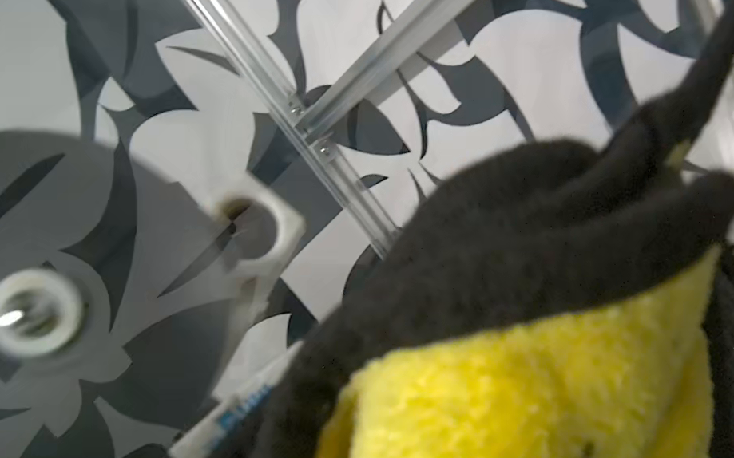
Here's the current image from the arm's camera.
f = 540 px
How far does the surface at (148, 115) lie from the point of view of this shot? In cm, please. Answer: 70.2 cm
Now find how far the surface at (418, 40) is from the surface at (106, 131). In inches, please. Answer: 15.5 in
